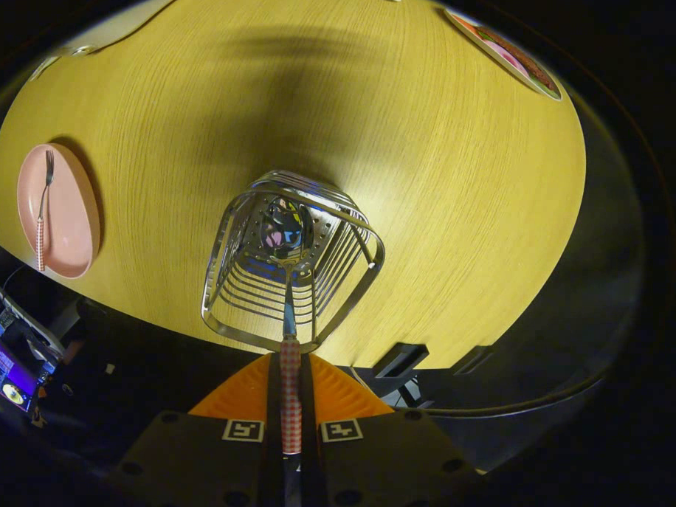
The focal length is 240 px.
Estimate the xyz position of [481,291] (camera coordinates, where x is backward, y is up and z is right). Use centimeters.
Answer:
(-26.3, -5.1, 18.3)

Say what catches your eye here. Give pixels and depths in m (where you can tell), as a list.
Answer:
- spoon (287, 283)
- pink plate (73, 216)
- wooden table (442, 194): 0.196 m
- fork (40, 240)
- wire cutlery holder (228, 231)

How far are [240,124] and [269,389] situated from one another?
20.1 cm

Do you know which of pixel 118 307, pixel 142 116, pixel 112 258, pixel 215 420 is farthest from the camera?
pixel 118 307

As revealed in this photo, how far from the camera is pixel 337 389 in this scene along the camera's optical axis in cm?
9.5

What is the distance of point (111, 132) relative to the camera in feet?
0.409

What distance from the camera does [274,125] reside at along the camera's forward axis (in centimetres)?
15.5

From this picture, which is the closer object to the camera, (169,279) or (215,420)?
(215,420)

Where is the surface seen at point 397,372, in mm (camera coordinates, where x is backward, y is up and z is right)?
(-301, -190, 93)

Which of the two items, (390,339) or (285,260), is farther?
(390,339)

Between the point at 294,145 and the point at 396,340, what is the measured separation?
0.276 metres

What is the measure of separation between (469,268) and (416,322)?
96 mm

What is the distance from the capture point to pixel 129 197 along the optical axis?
0.164m

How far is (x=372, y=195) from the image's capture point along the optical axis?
19.2 centimetres

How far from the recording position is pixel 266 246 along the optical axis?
198 millimetres

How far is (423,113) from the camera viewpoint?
158 millimetres

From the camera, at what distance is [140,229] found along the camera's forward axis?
18.2 cm

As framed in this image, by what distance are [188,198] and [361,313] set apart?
0.218 m
